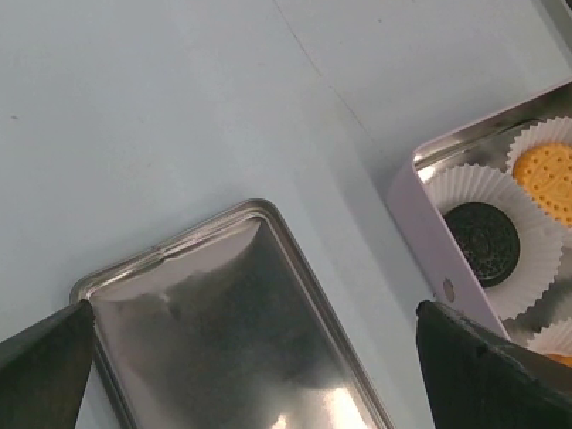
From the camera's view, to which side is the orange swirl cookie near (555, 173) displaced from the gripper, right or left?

Right

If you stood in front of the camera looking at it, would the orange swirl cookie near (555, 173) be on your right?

No

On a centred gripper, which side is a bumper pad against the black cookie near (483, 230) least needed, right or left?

Left

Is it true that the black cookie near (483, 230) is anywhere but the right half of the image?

No

